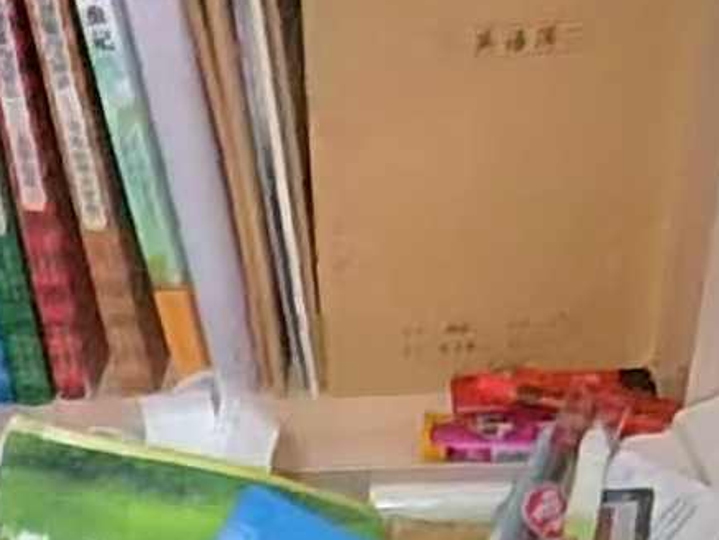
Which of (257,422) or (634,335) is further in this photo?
(634,335)

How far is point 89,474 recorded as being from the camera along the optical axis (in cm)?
39.9

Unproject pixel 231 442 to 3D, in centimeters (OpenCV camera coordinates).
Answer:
(-4.2, 5.6, 42.1)

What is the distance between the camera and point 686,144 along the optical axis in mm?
477

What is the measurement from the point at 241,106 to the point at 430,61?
70 mm

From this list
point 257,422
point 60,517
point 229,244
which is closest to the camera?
point 60,517

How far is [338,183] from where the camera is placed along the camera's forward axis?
477 mm

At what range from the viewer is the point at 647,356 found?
0.54 meters

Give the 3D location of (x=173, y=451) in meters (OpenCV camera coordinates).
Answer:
(-0.059, 0.058, 0.412)

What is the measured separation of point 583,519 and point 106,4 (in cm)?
24.0

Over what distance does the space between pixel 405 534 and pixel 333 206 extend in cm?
12.5

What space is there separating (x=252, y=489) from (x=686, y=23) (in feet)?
0.72

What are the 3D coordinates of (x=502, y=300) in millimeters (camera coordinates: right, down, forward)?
(58, 12, 509)

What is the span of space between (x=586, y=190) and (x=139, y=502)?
0.673 ft

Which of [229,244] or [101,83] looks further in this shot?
[229,244]

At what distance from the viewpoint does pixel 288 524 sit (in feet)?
1.33

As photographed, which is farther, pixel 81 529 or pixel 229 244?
pixel 229 244

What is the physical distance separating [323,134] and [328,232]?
0.04m

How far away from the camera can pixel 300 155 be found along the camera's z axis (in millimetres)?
469

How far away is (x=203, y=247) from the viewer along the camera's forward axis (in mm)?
489

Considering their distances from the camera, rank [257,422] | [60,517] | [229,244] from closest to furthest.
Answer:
[60,517] < [257,422] < [229,244]

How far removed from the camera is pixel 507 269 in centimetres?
50.2

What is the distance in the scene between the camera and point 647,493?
44.4 centimetres
